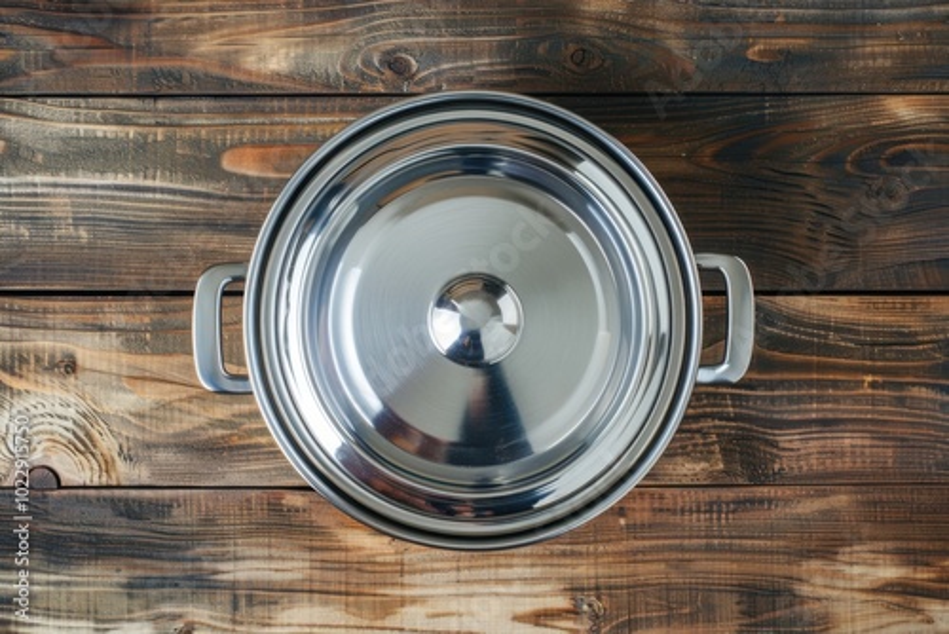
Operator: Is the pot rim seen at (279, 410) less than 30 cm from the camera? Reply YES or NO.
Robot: NO.
